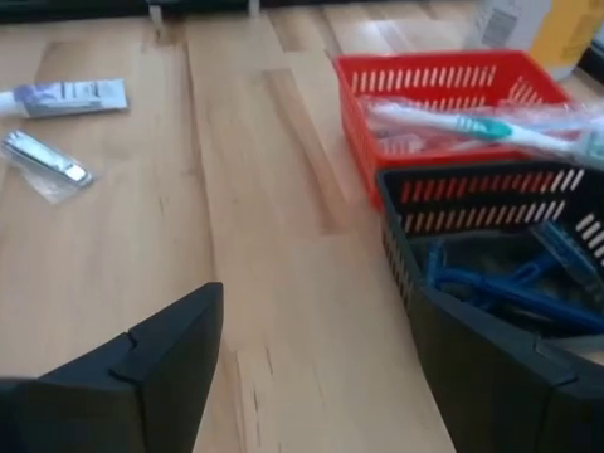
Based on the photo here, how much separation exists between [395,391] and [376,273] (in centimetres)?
7.0

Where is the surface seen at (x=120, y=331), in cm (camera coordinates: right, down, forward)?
(-9.7, 5.6, 21.3)

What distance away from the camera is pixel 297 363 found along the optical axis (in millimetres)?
210

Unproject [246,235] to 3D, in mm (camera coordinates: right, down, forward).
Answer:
(-36, 6, 260)

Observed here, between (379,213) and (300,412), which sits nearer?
(300,412)

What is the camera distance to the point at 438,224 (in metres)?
0.256

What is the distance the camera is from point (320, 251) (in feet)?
0.841

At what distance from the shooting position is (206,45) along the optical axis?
40.8 cm

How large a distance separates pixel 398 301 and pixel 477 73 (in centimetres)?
20.3

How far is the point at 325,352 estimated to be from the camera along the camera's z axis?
0.705 ft

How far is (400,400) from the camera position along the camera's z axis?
202 millimetres

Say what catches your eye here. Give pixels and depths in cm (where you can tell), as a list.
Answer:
- toothpaste tube (57, 97): 31.4 cm
- clear packet (45, 160)

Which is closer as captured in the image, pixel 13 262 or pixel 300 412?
pixel 300 412

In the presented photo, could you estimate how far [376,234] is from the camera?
26.8cm

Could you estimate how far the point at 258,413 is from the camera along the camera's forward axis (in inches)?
7.60

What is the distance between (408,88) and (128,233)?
0.760 ft

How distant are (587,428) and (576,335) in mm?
209

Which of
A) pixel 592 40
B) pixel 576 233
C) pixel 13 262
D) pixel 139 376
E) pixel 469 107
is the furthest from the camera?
pixel 592 40
